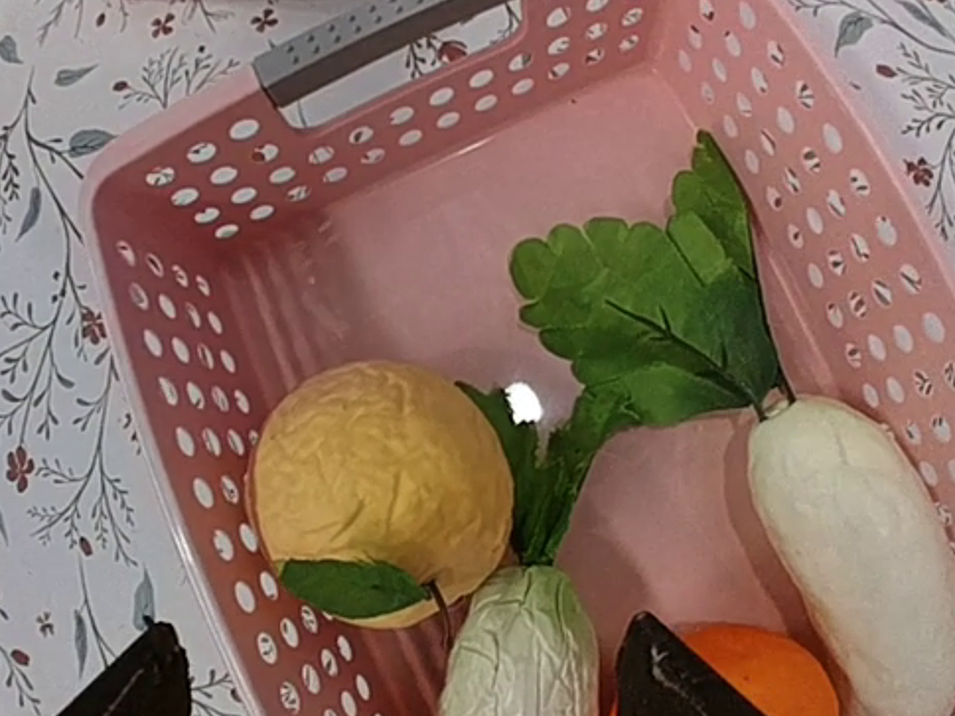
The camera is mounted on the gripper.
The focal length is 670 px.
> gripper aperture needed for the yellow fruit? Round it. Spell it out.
three inches
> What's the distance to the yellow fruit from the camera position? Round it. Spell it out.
six inches
